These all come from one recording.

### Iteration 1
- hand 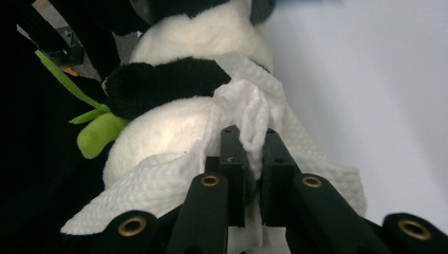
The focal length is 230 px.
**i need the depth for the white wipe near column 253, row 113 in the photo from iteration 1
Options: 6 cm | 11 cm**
11 cm

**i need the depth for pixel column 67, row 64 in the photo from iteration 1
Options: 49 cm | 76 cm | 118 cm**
118 cm


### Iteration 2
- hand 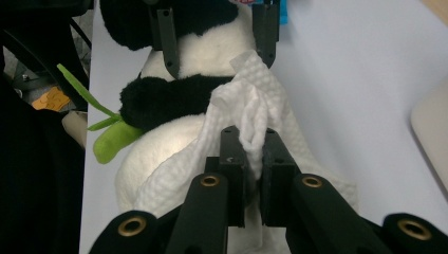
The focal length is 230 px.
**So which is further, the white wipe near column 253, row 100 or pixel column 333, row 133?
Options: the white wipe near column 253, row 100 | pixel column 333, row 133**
pixel column 333, row 133

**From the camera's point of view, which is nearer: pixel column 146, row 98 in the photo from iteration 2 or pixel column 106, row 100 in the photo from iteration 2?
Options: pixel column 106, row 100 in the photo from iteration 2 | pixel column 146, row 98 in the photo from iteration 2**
pixel column 146, row 98 in the photo from iteration 2

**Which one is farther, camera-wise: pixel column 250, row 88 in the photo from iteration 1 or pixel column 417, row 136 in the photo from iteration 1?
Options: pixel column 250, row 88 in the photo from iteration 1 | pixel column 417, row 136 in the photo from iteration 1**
pixel column 417, row 136 in the photo from iteration 1


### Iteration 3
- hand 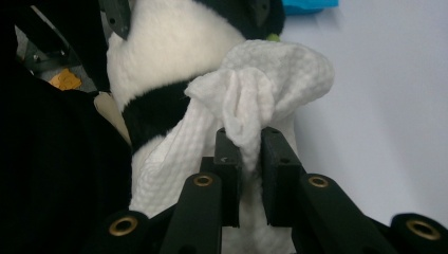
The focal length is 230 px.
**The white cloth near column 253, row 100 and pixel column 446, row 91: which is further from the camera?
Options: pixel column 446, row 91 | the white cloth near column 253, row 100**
pixel column 446, row 91

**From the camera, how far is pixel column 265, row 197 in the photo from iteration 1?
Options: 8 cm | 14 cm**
8 cm

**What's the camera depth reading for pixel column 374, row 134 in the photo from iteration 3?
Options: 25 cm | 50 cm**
25 cm


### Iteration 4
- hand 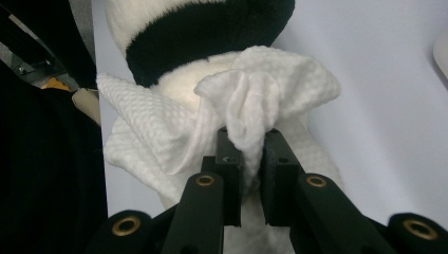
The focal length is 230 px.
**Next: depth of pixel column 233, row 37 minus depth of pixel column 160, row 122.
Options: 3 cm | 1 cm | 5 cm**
5 cm

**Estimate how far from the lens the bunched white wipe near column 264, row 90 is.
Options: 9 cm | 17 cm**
9 cm

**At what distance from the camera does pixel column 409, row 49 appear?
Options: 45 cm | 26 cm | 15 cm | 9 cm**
26 cm

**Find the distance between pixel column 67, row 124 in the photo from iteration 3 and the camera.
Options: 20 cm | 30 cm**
30 cm

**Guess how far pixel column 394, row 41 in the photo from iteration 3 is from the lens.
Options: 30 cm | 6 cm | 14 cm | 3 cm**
30 cm


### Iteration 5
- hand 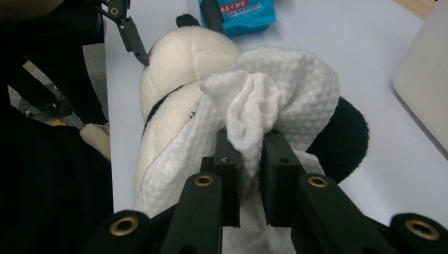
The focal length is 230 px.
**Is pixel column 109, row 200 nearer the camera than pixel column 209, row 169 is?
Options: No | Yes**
No

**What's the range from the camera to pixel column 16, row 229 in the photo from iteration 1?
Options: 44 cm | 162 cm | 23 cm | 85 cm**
23 cm


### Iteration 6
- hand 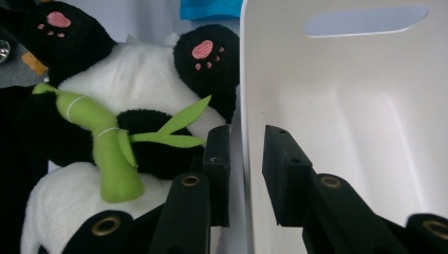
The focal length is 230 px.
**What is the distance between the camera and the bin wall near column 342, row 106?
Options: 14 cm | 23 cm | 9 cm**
23 cm

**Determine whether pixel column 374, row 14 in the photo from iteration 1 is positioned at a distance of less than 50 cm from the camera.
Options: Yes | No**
Yes

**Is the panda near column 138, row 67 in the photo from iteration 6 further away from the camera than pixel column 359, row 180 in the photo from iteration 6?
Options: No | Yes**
No

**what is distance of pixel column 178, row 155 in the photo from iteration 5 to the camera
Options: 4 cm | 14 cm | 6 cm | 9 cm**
9 cm

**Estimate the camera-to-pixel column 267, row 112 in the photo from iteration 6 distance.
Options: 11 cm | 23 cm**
23 cm

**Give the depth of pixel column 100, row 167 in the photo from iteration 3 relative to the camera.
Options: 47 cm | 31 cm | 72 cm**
31 cm

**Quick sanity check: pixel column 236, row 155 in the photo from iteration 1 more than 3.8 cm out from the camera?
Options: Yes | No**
Yes

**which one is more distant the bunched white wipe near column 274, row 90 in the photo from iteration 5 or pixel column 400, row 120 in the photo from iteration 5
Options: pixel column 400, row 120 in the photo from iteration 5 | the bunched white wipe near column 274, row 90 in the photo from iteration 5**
pixel column 400, row 120 in the photo from iteration 5

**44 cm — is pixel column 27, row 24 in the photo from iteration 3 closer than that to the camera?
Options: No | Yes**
No

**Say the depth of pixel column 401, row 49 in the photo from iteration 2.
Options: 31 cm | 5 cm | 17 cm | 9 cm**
31 cm

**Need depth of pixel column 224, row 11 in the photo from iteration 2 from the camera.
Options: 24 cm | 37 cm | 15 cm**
15 cm

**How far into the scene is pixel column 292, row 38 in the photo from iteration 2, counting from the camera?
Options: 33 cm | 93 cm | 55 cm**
33 cm

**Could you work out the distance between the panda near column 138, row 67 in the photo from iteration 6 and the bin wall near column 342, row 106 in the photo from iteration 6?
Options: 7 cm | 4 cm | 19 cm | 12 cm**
19 cm

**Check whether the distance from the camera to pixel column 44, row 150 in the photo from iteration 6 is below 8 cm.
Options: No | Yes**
No

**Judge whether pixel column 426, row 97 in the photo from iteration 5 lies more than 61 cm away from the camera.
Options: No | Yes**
No

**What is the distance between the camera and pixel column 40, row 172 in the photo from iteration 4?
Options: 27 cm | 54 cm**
27 cm

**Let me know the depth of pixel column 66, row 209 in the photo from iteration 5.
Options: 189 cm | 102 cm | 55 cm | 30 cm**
30 cm

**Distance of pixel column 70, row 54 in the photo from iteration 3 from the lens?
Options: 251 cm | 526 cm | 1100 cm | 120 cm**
120 cm

